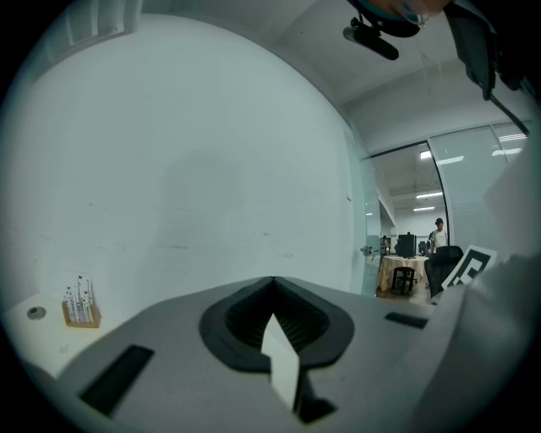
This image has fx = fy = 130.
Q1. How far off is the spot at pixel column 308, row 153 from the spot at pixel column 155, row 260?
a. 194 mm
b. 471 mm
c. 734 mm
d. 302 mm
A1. c. 734 mm

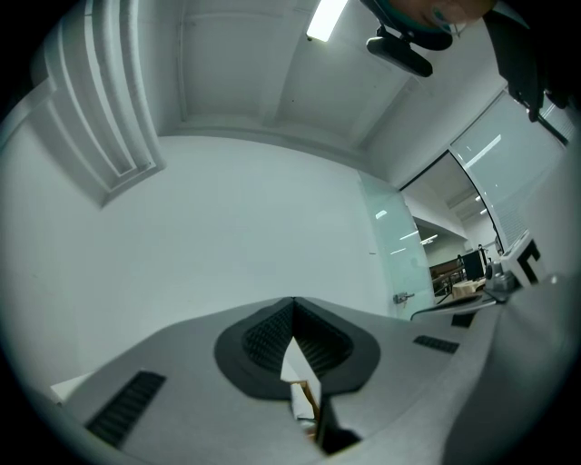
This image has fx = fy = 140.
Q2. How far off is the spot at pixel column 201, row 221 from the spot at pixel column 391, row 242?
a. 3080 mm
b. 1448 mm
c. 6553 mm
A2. b. 1448 mm

